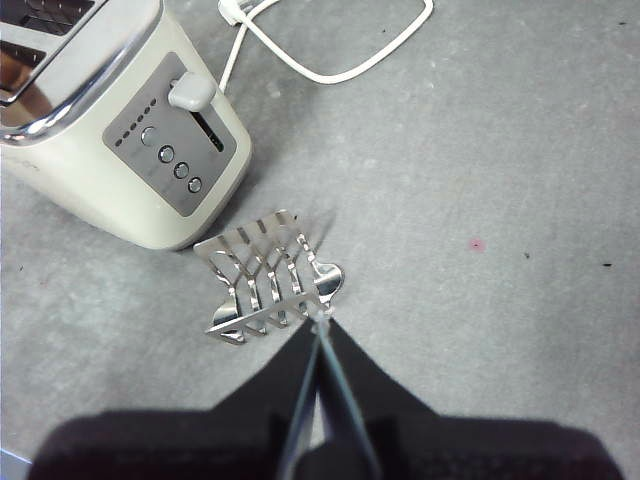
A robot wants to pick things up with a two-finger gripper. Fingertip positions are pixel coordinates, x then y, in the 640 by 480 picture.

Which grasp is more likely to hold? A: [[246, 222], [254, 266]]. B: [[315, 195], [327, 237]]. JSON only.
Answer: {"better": "A", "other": "misses"}

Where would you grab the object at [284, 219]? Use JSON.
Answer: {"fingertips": [[207, 275], [296, 213]]}

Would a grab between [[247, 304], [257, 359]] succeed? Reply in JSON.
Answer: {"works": true}

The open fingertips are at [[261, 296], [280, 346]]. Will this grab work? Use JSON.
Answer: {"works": true}

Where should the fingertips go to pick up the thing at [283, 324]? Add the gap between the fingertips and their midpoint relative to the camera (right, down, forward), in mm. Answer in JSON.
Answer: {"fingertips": [[265, 304], [273, 340]], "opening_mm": 30, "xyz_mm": [-43, 62, 334]}

